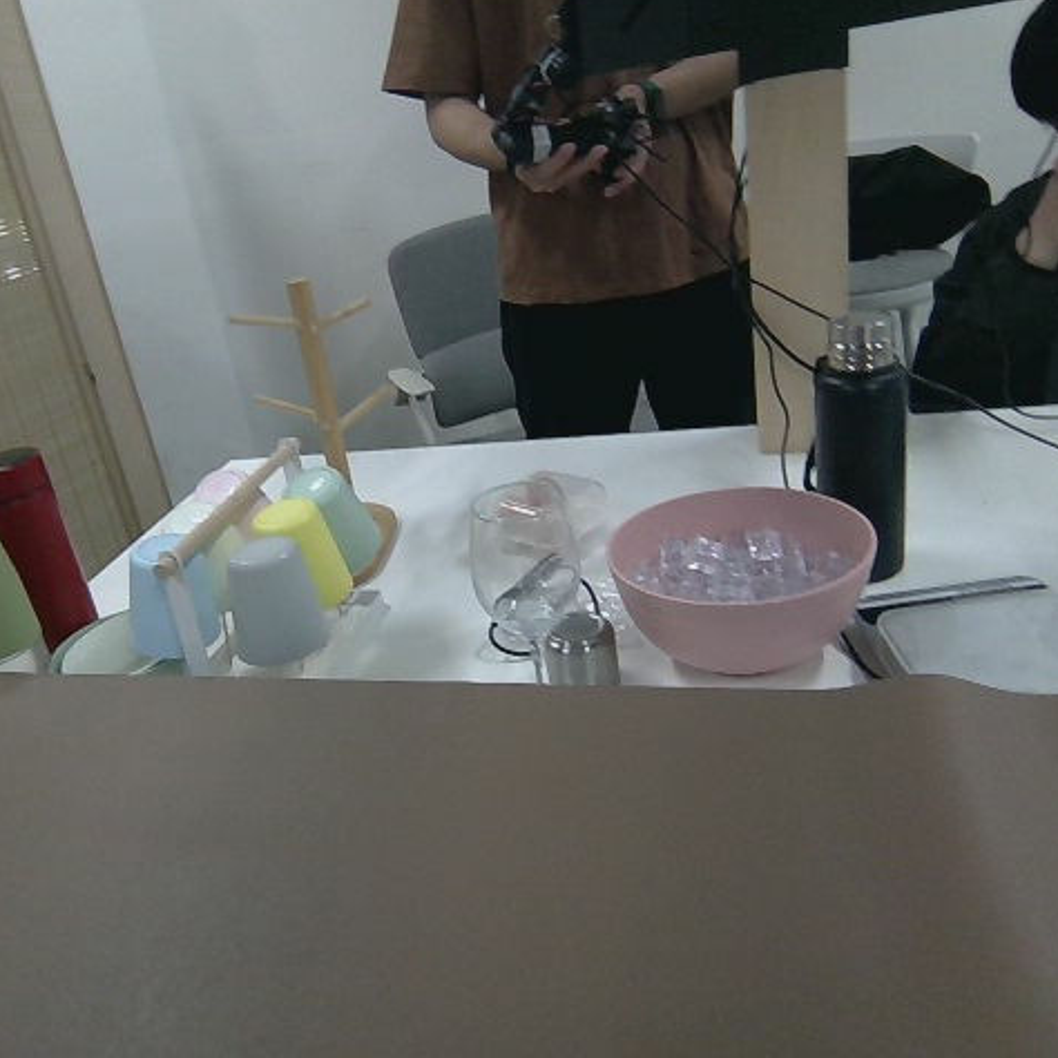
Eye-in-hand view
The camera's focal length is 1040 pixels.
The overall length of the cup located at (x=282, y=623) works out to 10 centimetres.
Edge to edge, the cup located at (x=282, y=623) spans 7 centimetres.
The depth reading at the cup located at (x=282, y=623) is 79 centimetres.
